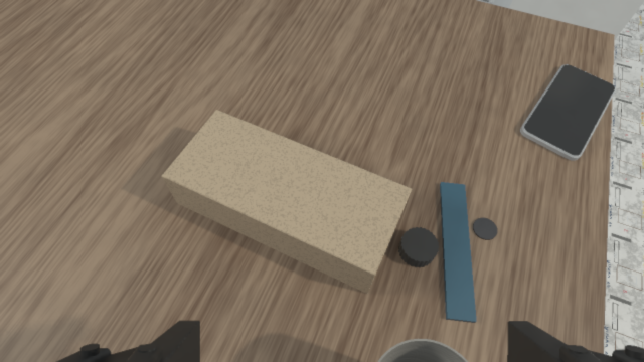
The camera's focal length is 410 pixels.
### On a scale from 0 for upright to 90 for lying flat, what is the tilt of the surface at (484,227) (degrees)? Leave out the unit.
90

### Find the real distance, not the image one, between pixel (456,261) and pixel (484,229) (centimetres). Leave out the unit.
5.0

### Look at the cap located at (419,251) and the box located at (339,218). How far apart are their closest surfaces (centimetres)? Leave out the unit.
0.9

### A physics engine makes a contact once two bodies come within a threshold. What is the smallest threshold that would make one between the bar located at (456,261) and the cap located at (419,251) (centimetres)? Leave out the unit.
0.8

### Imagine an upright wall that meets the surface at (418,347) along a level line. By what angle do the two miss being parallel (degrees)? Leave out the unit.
6

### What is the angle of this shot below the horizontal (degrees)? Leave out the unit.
58

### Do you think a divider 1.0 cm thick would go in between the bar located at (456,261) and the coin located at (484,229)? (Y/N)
N

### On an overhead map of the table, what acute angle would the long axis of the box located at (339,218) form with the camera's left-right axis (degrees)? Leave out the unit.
26

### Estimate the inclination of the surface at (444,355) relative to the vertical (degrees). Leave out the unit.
6

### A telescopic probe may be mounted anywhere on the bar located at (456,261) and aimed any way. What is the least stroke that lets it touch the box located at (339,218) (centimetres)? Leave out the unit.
4.0

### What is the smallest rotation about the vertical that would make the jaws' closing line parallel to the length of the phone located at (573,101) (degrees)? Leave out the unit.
53

